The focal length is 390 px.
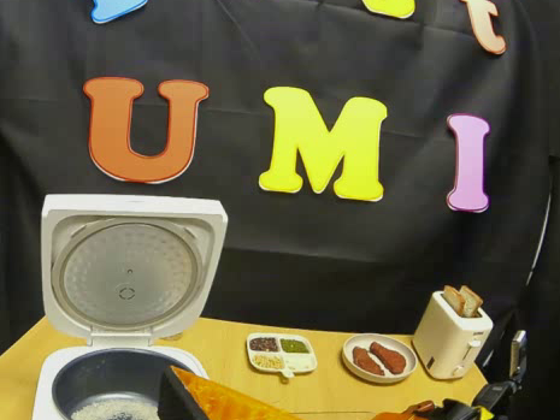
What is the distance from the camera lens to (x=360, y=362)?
77.3 centimetres

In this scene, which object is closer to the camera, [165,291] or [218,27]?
[165,291]

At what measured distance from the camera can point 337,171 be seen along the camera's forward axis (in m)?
0.973

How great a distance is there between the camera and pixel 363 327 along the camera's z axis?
42.32 inches

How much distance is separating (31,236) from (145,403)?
655 millimetres

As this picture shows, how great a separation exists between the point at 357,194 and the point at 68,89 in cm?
79.8

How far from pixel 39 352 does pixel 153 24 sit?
908 millimetres

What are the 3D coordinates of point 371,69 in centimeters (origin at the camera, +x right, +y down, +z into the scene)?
(27.9, -39.3, 94.4)

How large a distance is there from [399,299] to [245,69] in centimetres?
80.9

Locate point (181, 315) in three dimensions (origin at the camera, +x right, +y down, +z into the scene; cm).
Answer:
(-13.1, 17.1, 51.6)

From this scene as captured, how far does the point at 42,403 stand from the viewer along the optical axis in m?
0.315

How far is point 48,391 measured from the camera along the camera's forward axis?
0.339m

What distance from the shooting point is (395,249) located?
1039 millimetres

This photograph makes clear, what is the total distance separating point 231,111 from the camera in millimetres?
910

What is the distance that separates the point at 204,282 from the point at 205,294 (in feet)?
0.073

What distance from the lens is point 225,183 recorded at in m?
0.937

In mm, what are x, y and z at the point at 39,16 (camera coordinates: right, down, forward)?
(-561, -604, 748)

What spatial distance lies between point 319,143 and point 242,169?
210 millimetres

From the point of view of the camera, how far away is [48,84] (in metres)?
0.793

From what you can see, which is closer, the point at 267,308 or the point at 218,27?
the point at 218,27
